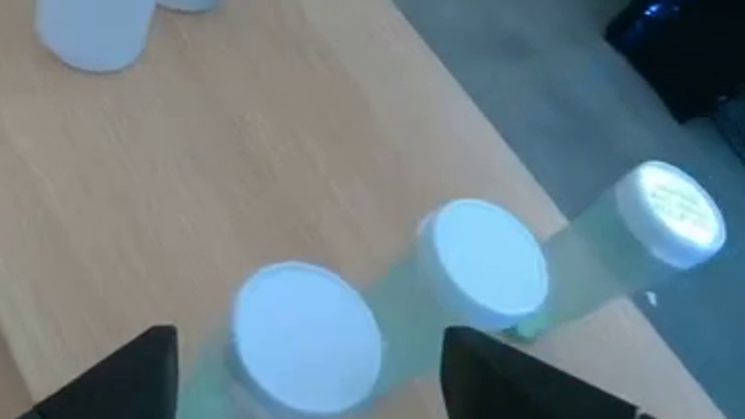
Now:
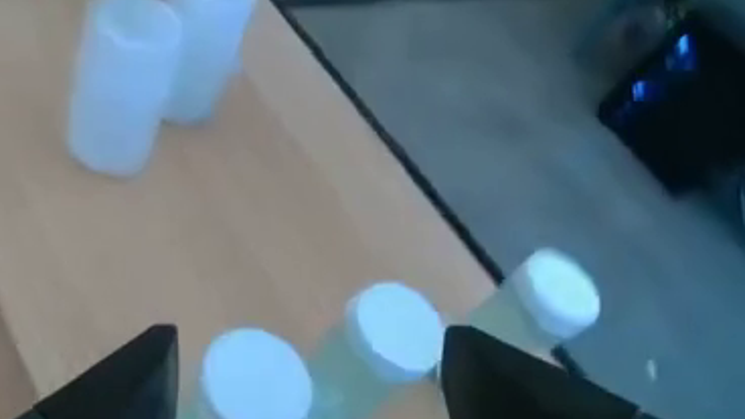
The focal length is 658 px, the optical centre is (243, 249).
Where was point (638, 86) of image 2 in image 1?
[652, 3]
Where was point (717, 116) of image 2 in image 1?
[732, 36]
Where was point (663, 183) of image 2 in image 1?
[670, 107]
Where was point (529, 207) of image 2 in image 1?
[534, 133]
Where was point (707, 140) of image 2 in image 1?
[719, 62]
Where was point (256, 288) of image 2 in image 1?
[279, 209]
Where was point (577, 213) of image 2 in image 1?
[583, 139]
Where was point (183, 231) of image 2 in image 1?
[187, 140]
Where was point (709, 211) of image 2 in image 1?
[716, 137]
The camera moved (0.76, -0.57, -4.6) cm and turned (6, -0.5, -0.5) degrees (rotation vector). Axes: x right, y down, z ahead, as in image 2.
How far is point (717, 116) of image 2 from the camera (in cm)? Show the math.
Match in image 1: (732, 36)
Lens distortion: too large to triangulate
Depth by eye ≈ 226.7 cm
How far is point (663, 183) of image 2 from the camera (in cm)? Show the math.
Match in image 1: (670, 107)
Lens distortion: small
With the camera's turn undone = (670, 107) rotated by (-6, 0.5, 0.5) degrees = (672, 181)
Parallax in x = 672 - 663 = 9 px, too small to triangulate
Depth by eye ≈ 240.2 cm
